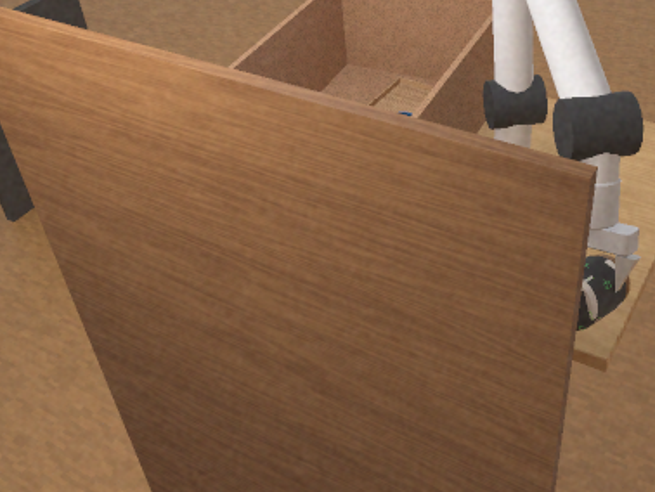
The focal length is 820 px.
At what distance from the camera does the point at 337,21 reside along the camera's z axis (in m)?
1.839

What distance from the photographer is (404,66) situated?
6.115 ft

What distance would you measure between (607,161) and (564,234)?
353 millimetres

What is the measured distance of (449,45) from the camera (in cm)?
177.0

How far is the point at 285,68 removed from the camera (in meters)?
1.691

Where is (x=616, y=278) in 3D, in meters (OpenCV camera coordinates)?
(0.402, 0.045, 1.122)

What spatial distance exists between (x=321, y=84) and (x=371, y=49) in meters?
0.148

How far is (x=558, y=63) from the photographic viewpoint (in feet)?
3.627

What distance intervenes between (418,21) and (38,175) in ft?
2.924

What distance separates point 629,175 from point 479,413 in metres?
0.727

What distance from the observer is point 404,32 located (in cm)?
180.4

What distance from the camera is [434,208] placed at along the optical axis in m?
0.839

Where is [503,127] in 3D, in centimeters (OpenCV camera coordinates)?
(31.3, -21.2, 143.6)

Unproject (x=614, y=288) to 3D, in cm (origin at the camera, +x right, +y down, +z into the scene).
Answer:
(40.5, 6.0, 113.7)

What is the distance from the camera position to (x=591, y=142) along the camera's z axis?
1.046 metres

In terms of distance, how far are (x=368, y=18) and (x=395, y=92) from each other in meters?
0.182

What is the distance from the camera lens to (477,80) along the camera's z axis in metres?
1.589
